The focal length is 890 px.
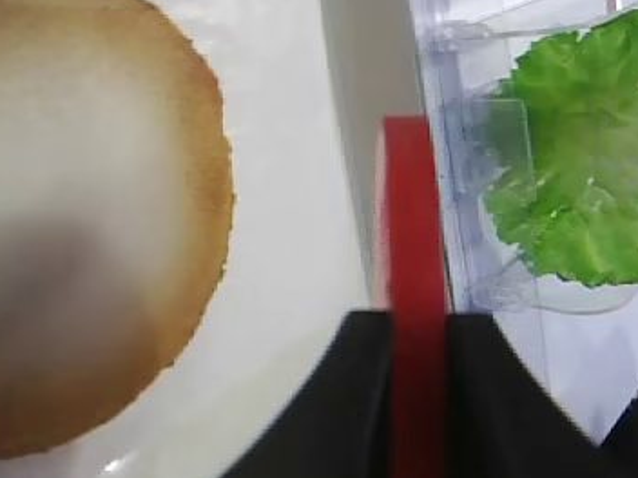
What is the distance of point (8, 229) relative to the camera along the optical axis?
178mm

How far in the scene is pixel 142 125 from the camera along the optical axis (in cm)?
20.0

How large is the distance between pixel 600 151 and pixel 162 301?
0.615 feet

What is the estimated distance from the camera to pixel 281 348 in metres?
0.266

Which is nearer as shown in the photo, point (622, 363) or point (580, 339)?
point (580, 339)

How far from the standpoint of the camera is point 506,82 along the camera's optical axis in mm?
335

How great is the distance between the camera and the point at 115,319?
0.649 ft

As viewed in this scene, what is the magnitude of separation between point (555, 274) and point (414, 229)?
24.1 centimetres

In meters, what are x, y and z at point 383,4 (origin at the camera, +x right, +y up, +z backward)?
(0.019, 0.070, -0.261)

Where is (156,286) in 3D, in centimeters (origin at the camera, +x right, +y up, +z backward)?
(-3.6, -1.0, -20.6)

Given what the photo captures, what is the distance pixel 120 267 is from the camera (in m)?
0.198

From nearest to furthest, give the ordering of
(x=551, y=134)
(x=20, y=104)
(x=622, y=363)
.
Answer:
(x=20, y=104) → (x=551, y=134) → (x=622, y=363)

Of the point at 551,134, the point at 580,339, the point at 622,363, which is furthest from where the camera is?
the point at 622,363

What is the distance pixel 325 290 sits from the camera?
27.9cm

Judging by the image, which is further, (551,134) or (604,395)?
(604,395)

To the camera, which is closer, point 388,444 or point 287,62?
point 388,444

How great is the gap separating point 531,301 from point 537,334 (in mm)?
13

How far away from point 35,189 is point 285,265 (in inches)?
3.74

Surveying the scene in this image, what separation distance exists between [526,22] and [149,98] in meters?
0.214

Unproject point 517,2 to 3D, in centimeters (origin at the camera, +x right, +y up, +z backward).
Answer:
(8.2, 9.8, -35.6)

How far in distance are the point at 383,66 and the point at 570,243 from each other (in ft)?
0.400

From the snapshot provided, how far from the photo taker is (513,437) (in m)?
0.084

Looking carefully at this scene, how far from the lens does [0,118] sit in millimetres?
175
